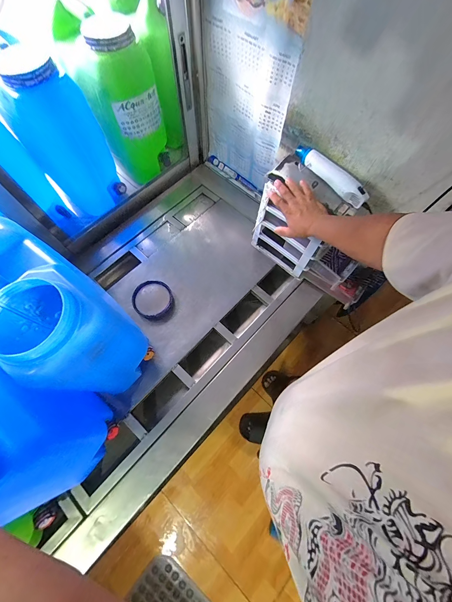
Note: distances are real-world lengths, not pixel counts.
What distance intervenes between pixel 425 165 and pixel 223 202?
595mm

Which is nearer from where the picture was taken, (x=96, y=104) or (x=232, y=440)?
(x=96, y=104)

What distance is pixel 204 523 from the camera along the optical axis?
1059 millimetres

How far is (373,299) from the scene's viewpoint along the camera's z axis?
36.90 inches

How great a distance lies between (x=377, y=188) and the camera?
0.599 m

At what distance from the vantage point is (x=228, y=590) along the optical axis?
0.986 metres

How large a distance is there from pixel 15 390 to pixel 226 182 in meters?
0.880

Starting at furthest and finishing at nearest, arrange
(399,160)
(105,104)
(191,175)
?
(191,175)
(105,104)
(399,160)

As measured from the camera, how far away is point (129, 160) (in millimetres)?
874

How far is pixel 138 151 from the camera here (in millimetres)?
841

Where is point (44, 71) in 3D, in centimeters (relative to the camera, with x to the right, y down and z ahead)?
(-39.2, -49.7, 55.2)

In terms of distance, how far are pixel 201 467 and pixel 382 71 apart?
138.1 centimetres

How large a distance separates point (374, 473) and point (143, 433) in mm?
594

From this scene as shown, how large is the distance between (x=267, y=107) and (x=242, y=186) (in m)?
0.297

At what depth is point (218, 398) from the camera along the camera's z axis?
0.721 meters

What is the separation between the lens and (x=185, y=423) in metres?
0.686

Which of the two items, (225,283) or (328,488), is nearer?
(328,488)

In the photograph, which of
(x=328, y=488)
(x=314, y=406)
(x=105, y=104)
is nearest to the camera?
(x=328, y=488)

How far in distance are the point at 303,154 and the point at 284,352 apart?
867 millimetres

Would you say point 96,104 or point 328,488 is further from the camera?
point 96,104

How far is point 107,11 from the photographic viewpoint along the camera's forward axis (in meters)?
0.721

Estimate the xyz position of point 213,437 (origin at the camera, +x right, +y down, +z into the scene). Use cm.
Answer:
(-5.8, 62.5, 117.0)

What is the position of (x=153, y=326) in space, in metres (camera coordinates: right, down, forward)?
(-0.216, 0.076, 0.760)
